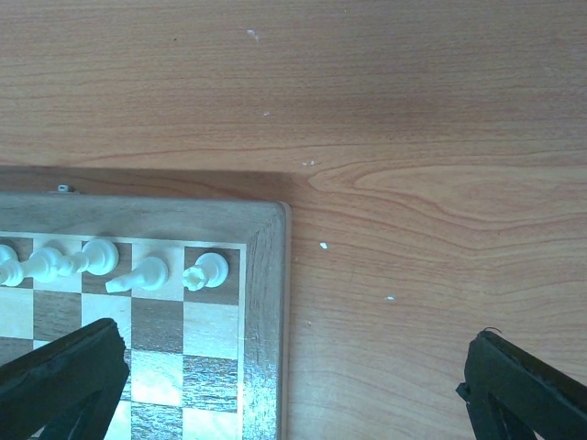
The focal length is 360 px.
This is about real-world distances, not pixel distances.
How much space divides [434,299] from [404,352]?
3.5cm

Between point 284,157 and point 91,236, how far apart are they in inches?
4.61

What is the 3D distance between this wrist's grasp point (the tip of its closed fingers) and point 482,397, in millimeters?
46

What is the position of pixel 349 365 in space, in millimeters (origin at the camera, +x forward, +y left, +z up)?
(209, -33, -85)

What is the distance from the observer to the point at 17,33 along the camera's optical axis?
22.5cm

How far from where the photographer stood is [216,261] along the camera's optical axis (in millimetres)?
184

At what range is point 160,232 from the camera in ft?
0.634

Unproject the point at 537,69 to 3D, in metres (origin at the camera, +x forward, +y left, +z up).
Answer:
(0.187, -0.128, 0.079)

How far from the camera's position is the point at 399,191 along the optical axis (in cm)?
20.0

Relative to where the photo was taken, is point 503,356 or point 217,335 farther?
point 217,335

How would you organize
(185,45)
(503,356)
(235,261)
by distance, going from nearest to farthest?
(503,356), (235,261), (185,45)

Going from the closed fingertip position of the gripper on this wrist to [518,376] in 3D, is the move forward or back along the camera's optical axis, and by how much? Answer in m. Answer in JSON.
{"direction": "back", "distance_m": 0.024}

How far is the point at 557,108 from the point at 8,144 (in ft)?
1.070

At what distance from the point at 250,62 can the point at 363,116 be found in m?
0.072

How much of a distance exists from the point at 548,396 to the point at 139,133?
0.736 feet

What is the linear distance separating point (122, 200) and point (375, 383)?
17.7 cm

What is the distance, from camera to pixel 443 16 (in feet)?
0.628

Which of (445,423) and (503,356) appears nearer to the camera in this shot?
(503,356)

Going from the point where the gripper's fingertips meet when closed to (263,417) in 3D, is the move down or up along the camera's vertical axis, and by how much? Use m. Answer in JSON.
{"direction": "down", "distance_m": 0.072}

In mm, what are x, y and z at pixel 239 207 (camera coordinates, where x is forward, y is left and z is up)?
(187, 28, 6)

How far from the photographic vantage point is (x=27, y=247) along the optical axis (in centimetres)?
20.5

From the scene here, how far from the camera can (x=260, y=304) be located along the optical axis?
7.40 inches

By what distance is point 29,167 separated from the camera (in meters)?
0.229

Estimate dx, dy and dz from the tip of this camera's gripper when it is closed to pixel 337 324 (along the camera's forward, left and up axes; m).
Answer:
(0.113, -0.024, -0.027)

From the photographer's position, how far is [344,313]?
20.7 cm

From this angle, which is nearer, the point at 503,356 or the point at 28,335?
the point at 503,356

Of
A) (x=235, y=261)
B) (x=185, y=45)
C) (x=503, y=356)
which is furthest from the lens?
(x=185, y=45)
